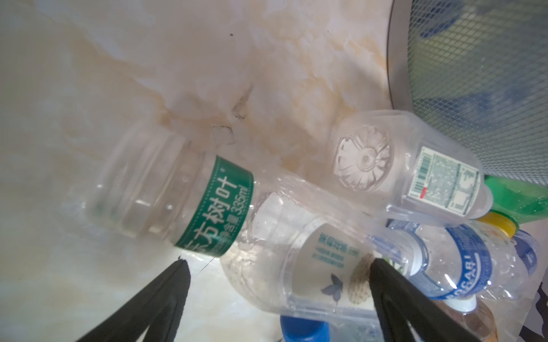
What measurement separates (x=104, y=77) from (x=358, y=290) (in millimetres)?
150

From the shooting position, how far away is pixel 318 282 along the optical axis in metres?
0.080

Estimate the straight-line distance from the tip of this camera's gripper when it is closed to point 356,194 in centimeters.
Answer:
6.4

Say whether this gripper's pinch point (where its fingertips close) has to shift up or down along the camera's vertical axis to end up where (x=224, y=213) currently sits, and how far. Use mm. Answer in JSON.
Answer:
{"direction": "up", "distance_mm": 33}

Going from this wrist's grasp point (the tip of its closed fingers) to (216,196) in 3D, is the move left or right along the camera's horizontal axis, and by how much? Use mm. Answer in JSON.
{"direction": "left", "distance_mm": 22}

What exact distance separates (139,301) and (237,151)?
0.256 ft

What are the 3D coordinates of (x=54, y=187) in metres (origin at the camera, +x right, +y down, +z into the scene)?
(-0.103, 0.011, 0.088)

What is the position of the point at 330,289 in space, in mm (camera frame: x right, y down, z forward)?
(23, 51, 83)

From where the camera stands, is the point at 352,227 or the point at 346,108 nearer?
the point at 352,227

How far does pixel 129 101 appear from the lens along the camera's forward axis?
0.094 metres

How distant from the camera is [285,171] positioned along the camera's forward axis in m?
0.136

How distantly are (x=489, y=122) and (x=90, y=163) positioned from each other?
229 millimetres

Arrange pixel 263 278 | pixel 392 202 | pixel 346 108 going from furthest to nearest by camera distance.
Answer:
pixel 346 108, pixel 392 202, pixel 263 278

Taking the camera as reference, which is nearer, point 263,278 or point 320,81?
point 263,278

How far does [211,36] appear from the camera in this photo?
0.104m

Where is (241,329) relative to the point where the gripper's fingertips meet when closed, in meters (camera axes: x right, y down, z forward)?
(-0.026, 0.064, 0.047)

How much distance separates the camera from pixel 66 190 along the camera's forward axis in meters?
0.090

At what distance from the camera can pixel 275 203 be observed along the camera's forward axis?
0.080 meters

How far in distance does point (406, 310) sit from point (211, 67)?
0.135m

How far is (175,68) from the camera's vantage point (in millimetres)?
100

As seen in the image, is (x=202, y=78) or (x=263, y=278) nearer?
(x=263, y=278)

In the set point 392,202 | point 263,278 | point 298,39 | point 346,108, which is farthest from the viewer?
point 346,108

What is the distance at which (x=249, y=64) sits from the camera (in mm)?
115

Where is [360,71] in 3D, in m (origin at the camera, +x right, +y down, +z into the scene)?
(0.065, -0.067, 0.149)

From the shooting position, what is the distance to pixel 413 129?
10.3cm

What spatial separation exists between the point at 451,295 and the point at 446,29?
0.573 ft
